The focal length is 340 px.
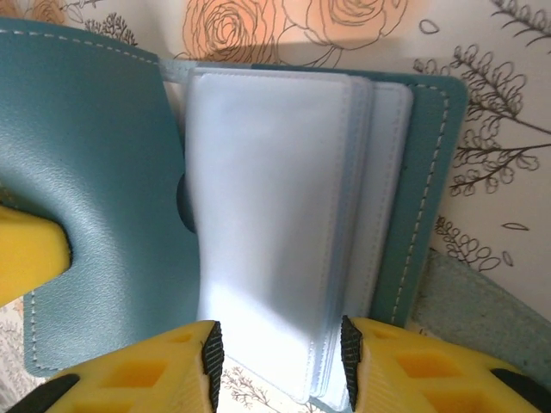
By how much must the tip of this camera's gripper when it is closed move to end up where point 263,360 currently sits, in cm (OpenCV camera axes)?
(-0.6, 1.6, 2.0)

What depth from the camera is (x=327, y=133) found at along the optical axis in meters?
0.08

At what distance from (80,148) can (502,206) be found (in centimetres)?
11.1

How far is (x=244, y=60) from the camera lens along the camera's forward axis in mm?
105

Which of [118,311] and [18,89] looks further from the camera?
[118,311]

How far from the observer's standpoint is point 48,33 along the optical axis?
0.288 ft

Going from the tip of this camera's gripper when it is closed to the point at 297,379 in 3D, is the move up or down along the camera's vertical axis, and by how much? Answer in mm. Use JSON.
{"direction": "down", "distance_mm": 19}

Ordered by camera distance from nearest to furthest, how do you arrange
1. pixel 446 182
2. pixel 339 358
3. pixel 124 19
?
pixel 446 182 → pixel 339 358 → pixel 124 19

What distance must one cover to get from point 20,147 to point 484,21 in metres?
0.12

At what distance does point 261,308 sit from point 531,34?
9.8 cm

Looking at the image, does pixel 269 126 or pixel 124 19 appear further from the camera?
pixel 124 19

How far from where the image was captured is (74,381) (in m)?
0.06

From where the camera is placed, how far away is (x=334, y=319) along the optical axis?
98 millimetres

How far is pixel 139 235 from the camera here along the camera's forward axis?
106mm

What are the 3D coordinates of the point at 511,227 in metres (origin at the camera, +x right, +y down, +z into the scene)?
(0.055, 0.005, 0.078)

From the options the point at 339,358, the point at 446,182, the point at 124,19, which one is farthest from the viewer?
the point at 124,19

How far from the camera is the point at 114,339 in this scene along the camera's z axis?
109 millimetres

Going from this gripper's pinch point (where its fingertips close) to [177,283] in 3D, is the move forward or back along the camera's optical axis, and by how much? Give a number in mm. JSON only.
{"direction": "forward", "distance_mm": 23}

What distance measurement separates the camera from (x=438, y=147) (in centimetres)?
7.9

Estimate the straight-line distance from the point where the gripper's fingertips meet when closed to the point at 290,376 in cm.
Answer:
2.4

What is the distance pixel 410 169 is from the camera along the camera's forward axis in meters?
0.08

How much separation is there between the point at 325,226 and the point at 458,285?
0.04m

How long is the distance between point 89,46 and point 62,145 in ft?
0.10

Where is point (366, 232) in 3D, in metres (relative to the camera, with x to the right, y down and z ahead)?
(0.023, 0.007, 0.090)

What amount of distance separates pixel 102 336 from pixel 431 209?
0.351 ft

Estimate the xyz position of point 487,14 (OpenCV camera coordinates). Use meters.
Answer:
(0.046, -0.042, 0.072)

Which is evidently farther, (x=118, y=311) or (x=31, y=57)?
(x=118, y=311)
